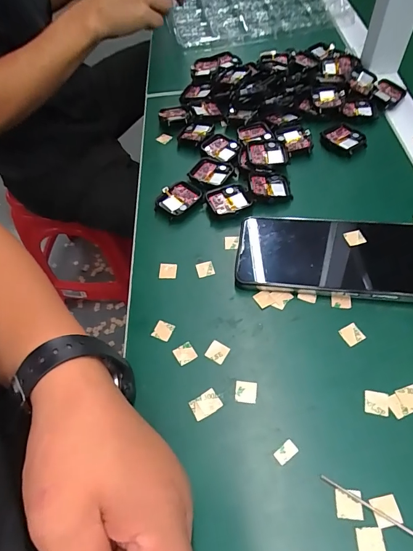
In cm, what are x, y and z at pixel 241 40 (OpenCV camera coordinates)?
(5.4, -36.6, 55.8)

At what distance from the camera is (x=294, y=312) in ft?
0.984

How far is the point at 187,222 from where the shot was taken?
0.368 m

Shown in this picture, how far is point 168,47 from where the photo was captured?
67.6 centimetres

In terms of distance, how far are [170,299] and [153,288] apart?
20 mm

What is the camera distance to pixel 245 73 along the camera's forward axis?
47.7 centimetres

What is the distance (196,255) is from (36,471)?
0.701 ft

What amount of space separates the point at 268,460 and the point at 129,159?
0.618 metres

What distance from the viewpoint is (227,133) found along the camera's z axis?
0.441m

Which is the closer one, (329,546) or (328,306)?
(329,546)

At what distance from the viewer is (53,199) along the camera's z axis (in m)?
0.707

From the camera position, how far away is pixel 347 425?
24.8 cm

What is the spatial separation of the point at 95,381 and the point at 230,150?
297mm

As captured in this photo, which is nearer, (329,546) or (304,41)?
(329,546)

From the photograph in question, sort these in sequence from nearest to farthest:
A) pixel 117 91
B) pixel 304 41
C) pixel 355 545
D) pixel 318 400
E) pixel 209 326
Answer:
1. pixel 355 545
2. pixel 318 400
3. pixel 209 326
4. pixel 304 41
5. pixel 117 91

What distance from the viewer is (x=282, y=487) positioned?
0.232 meters

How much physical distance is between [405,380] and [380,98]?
0.351 m

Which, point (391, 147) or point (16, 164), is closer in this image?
point (391, 147)

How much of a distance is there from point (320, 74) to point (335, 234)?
0.263m

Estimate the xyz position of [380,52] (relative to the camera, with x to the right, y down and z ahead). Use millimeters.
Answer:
(224, -286, 459)

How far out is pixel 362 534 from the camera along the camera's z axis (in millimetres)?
213

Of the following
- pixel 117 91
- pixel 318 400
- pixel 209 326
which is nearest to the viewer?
pixel 318 400

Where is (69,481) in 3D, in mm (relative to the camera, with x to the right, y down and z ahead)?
(-65, 98, 171)
